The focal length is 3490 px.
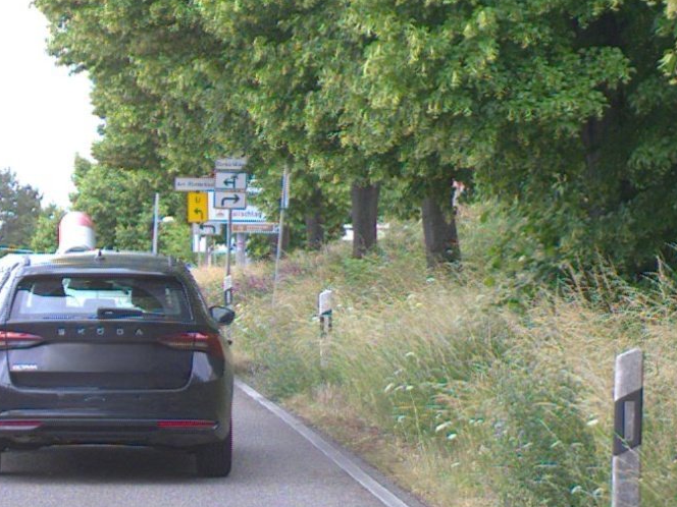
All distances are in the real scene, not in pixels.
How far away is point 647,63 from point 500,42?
118 centimetres

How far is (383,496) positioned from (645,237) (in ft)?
17.6

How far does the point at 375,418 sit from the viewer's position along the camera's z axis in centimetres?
3048

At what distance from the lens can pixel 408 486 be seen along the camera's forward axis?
22742mm

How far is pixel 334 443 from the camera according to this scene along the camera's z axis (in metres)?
27.3

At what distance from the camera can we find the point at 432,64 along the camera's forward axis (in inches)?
990

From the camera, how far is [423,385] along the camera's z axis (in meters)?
30.4

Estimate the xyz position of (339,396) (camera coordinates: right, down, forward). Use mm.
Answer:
(1, 1380, 33902)

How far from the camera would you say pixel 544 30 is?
82.9 feet

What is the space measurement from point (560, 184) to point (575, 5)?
5409 mm

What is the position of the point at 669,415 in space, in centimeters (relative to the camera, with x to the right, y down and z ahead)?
(160, 78, 1705)

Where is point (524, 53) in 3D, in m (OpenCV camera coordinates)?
(1.32, -1.41, 24.92)

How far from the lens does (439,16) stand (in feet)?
84.1

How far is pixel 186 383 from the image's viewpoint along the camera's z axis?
70.4ft

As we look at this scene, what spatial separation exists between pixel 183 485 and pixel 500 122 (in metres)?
4.44

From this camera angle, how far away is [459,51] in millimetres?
25034

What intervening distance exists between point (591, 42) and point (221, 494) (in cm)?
554
